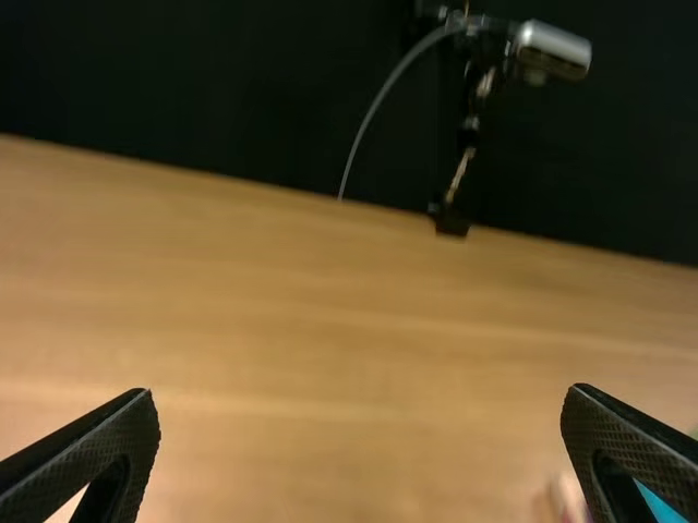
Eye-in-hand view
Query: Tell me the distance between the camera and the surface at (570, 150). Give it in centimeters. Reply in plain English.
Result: The surface at (570, 150) appears at a camera distance of 70.5 cm.
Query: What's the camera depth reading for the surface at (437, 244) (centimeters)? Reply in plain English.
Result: The scene depth at the surface at (437, 244) is 58.2 cm.
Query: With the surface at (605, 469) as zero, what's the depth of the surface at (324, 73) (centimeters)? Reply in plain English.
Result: The front-to-back separation from the surface at (605, 469) back to the surface at (324, 73) is 52.6 cm.
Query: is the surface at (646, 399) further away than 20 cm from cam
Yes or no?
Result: Yes
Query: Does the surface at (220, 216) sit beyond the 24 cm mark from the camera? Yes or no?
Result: Yes
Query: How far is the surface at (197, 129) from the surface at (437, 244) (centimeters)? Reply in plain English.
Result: As the crow flies, the surface at (197, 129) to the surface at (437, 244) is 38.3 cm.
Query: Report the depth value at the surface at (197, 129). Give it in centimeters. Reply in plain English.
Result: Seen from the camera, the surface at (197, 129) lies at a depth of 61.9 cm.
